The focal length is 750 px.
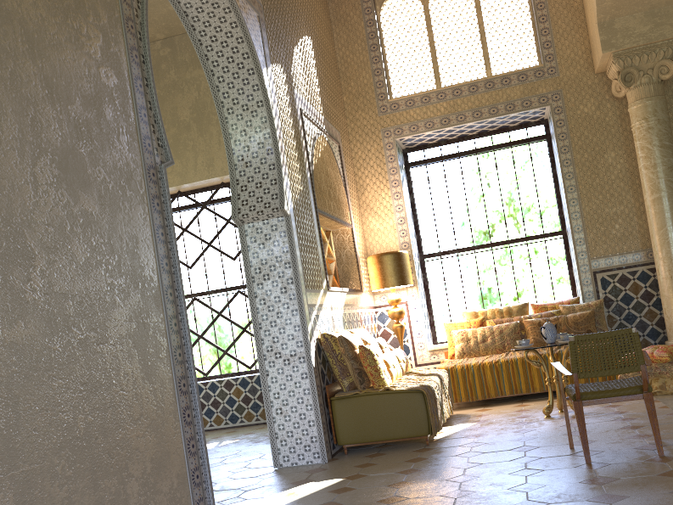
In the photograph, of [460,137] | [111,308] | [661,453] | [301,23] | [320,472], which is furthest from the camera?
[460,137]

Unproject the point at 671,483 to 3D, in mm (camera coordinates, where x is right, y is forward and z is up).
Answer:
(2646, 5883, -1823)

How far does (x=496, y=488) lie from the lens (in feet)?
21.5

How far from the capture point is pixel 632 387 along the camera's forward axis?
7.17m

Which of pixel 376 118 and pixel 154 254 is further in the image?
pixel 376 118

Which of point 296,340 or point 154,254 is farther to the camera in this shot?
point 296,340

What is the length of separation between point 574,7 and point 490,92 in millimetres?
1993

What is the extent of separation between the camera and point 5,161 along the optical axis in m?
4.13

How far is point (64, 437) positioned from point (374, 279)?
9.24 metres

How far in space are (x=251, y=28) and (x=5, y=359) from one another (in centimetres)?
645

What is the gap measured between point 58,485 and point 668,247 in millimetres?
10733

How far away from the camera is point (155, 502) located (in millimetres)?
4978

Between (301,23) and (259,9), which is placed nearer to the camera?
(259,9)

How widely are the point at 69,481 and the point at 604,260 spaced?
11.1 meters

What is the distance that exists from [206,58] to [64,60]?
449 cm

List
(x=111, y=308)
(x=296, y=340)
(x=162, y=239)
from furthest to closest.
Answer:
(x=296, y=340) > (x=162, y=239) > (x=111, y=308)

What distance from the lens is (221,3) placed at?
345 inches

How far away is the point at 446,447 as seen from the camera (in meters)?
8.97

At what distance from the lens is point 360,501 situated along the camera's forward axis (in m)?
6.83

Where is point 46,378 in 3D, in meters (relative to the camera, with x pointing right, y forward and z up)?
(-1.61, 4.09, -0.70)

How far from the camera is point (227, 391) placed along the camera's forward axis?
14.7 meters

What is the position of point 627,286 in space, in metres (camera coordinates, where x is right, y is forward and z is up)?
(5.04, 13.13, -0.60)

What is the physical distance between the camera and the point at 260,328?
9386 mm
